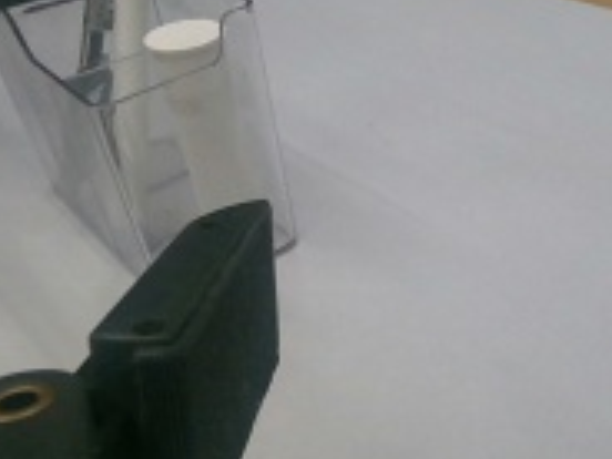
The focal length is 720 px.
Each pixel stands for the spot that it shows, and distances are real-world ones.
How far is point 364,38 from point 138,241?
252 millimetres

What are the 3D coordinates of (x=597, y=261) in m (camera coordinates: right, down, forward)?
(0.110, 0.012, 0.261)

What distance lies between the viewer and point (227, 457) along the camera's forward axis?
8.2 centimetres

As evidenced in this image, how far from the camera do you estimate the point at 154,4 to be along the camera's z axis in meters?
0.30

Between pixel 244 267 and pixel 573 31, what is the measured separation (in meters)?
0.40

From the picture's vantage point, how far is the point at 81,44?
31.3cm

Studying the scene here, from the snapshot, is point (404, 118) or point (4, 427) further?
point (404, 118)

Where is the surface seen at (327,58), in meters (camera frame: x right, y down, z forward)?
(0.014, -0.104, 0.439)

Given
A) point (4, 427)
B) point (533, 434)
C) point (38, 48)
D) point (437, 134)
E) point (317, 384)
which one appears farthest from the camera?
point (437, 134)

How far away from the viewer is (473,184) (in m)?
0.31

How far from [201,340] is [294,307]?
19.7cm

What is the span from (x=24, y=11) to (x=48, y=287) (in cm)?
11.3

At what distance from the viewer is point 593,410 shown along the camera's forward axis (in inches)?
8.28

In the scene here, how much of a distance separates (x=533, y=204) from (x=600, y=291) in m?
0.06

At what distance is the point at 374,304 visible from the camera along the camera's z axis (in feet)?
0.87

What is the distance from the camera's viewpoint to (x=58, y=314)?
286 millimetres

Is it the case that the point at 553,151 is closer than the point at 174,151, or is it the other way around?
the point at 174,151

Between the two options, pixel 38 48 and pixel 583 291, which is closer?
pixel 583 291

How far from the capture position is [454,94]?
0.38 meters

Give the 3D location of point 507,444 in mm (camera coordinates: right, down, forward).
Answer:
(59, 63, 207)

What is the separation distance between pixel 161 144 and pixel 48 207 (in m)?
0.13

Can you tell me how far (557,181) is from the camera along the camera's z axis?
11.98 inches

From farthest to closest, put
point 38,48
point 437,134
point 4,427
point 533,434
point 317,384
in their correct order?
point 437,134 > point 38,48 > point 317,384 > point 533,434 > point 4,427
